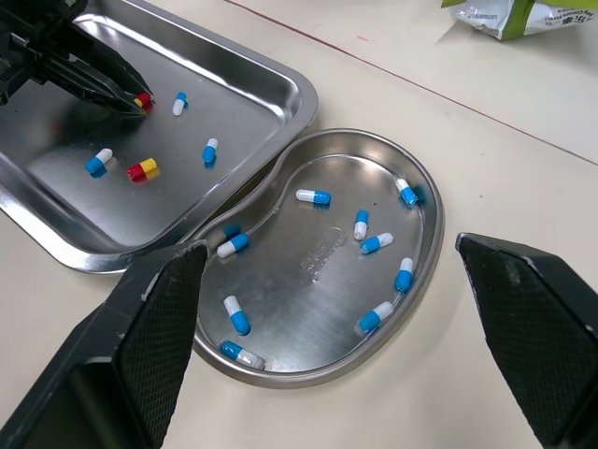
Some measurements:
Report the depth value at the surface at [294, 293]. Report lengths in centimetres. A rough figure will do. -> Close to 20 centimetres.
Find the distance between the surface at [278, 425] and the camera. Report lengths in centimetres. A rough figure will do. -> Roughly 17 centimetres.
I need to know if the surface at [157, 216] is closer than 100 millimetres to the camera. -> Nope
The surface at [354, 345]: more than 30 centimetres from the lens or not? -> Nope
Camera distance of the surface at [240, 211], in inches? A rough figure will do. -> The depth is 8 inches.
